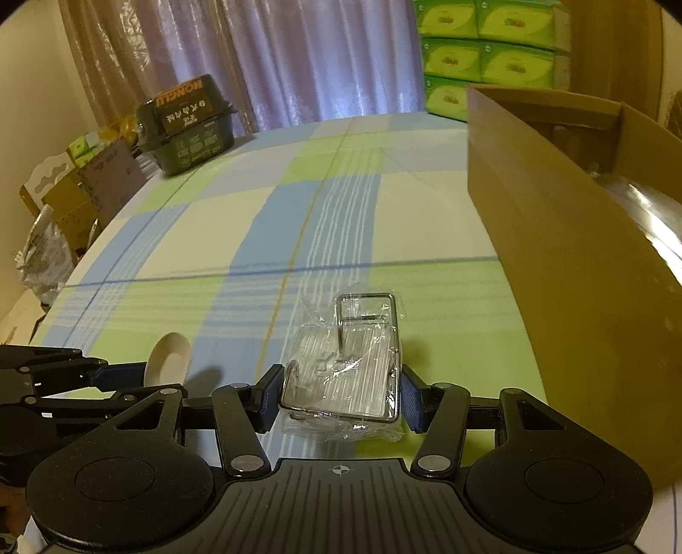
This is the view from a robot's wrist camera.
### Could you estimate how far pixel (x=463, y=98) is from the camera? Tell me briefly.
Looks like 45.7 centimetres.

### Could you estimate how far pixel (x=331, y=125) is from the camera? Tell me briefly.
Looks like 57.5 centimetres.

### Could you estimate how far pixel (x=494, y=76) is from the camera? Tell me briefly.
Looks like 38.3 centimetres.

